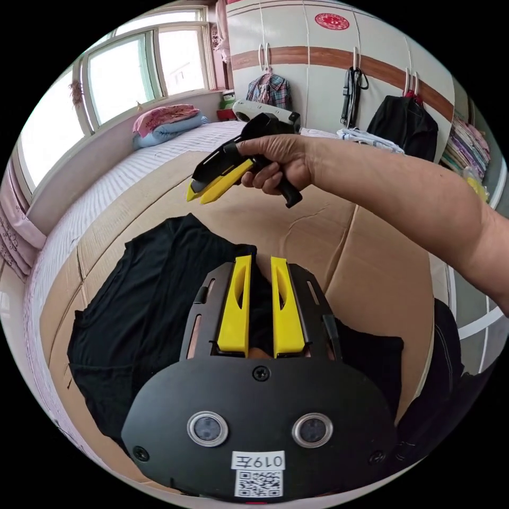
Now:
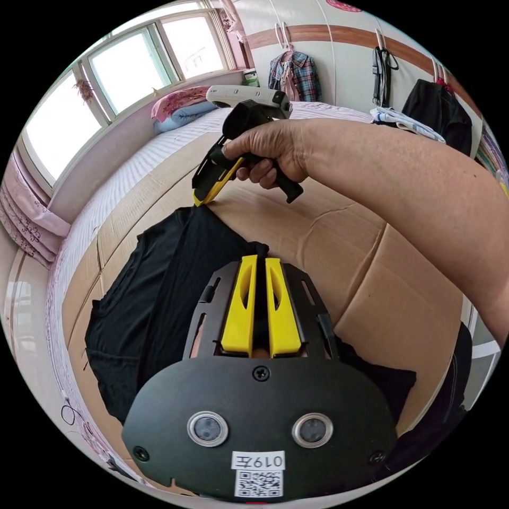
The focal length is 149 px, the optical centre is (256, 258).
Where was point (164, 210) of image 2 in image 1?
[151, 220]
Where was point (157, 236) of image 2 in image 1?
[146, 243]
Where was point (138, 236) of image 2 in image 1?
[126, 244]
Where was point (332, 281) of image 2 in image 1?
[311, 270]
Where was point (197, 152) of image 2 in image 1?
[180, 169]
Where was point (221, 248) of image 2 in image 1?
[213, 250]
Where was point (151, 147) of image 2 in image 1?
[131, 162]
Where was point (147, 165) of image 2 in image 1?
[128, 179]
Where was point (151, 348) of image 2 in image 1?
[147, 351]
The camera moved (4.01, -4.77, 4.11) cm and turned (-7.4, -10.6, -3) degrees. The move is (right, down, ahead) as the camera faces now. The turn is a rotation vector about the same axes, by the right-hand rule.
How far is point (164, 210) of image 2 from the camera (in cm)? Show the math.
Match in image 1: (151, 220)
Lens distortion: too large to triangulate
Depth by eye: about 45.5 cm
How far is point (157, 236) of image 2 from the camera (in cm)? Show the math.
Match in image 1: (146, 243)
Lens distortion: too large to triangulate
Depth by eye: about 39.2 cm
